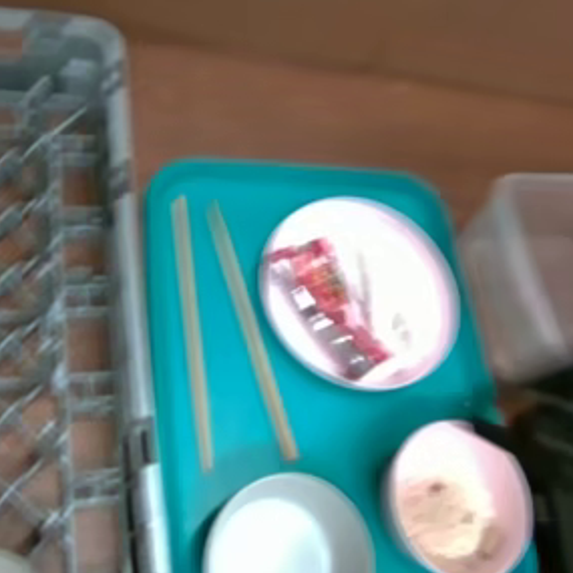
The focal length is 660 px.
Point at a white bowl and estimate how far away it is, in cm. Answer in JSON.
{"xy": [443, 445], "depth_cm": 53.4}
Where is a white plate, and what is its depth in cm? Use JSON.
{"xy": [389, 254], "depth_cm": 62.0}
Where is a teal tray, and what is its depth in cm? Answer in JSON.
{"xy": [352, 425], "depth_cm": 54.9}
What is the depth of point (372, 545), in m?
0.510
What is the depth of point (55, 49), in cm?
53.2
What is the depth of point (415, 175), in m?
0.696
